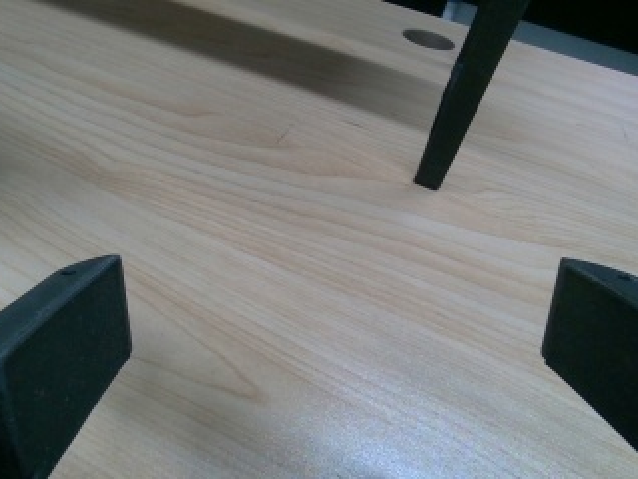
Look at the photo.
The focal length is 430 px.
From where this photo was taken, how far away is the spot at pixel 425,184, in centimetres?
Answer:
15.9 cm
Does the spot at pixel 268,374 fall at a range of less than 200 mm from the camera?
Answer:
yes
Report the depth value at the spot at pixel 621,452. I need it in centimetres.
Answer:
9.7 cm
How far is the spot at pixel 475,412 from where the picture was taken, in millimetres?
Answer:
97 mm
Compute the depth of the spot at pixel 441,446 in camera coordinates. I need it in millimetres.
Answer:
89 mm
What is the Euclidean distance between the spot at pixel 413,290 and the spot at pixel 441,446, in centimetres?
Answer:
4.2 cm
